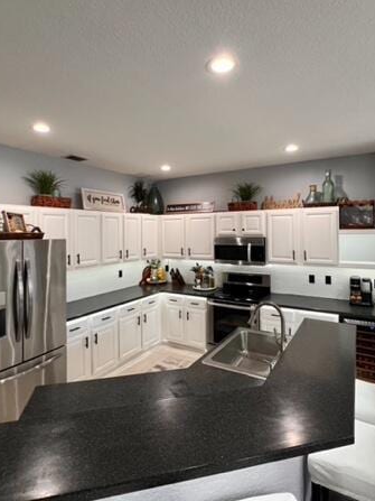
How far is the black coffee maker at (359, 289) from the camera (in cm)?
362.9
